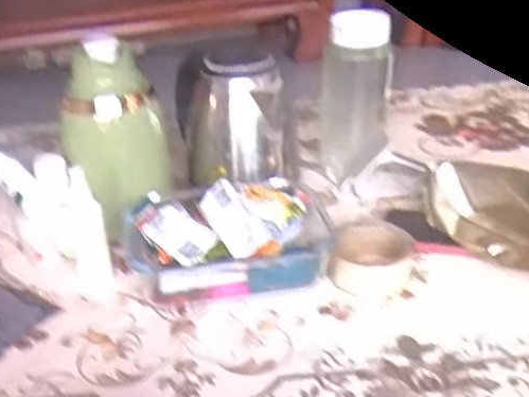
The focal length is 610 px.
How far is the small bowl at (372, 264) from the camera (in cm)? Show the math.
Opposite edges: (330, 259), (415, 259)
Actual size ≈ 9.2 cm
Size in the image = 415 - 330 = 85 px
Depth = focal length × actual size / size in the image = 610 × 9.2 / 85 = 66.0 cm
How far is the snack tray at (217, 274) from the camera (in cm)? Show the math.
Opposite edges: (123, 252), (333, 230)
Actual size ≈ 22.9 cm
Size in the image = √((333 - 123)² + (252 - 230)²) = 211 px
Depth = focal length × actual size / size in the image = 610 × 22.9 / 211 = 66.2 cm
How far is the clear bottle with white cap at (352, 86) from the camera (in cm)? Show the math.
Opposite edges: (352, 9), (340, 185)
Actual size ≈ 23.7 cm
Size in the image = √((352 - 340)² + (185 - 9)²) = 176 px
Depth = focal length × actual size / size in the image = 610 × 23.7 / 176 = 82.1 cm
